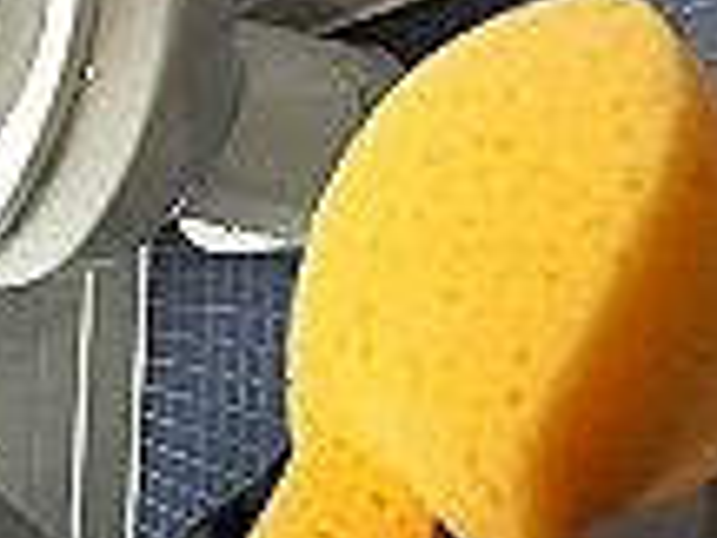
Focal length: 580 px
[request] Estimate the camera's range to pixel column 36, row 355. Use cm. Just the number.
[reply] 104.0
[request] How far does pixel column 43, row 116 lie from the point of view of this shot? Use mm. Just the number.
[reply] 385
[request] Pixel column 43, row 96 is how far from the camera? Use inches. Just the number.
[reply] 15.2
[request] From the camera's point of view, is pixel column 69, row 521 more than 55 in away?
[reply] No
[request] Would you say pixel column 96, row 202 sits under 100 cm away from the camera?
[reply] Yes
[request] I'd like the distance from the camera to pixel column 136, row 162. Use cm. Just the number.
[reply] 43.0
